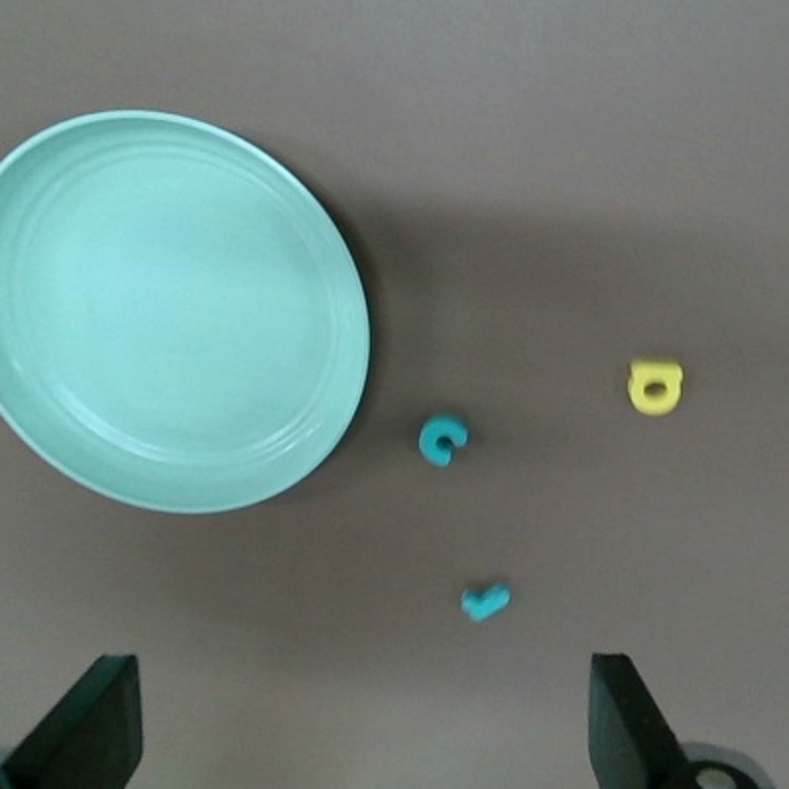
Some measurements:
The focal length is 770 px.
The left/right displacement of the round pale mint-green plate at (x=162, y=300) relative to the tool tip is 115 mm to the left.
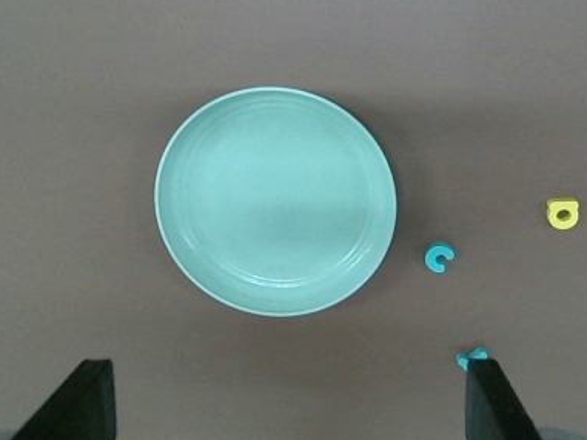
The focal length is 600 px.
The left/right displacement of the round pale mint-green plate at (x=275, y=197) relative to the tool tip is 37 mm to the left.
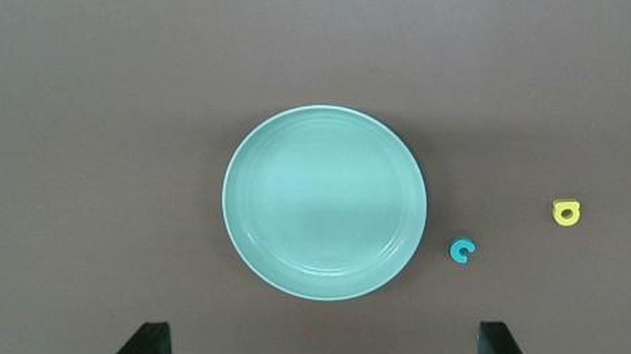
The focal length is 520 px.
The left/right displacement of the round pale mint-green plate at (x=323, y=187) relative to the tool tip is 26 mm to the left.
